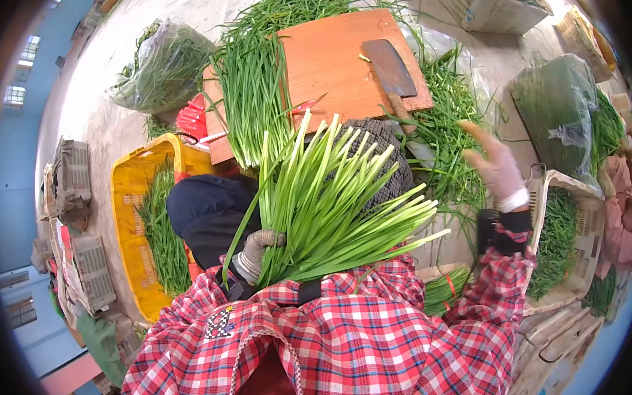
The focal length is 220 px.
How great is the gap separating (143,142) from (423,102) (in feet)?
4.75

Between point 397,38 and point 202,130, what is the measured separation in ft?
2.46

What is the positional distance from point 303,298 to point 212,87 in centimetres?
63.0

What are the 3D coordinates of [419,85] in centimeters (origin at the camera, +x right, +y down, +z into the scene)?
(26.0, -28.6, 45.7)

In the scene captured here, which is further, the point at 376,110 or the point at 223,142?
the point at 223,142

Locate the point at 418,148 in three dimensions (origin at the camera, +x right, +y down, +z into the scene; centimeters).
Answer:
(28.2, -13.6, 54.9)

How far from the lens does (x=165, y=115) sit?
0.94 metres

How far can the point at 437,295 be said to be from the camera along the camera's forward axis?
68.4 centimetres

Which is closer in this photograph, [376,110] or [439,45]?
[376,110]

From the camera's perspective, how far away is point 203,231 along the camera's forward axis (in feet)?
1.37

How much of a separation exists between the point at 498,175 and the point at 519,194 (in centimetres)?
4.3

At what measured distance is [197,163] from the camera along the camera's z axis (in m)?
0.63

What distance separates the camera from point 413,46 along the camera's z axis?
0.54 m

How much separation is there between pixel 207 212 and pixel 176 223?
0.09 meters

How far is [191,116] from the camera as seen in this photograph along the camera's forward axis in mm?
727

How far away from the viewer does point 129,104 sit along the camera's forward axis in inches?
26.78

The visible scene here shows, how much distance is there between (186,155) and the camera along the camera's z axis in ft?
1.89

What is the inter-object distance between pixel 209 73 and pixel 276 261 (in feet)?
1.99

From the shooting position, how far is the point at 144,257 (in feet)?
2.39

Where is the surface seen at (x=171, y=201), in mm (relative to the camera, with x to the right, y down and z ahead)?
(-326, 9, 415)
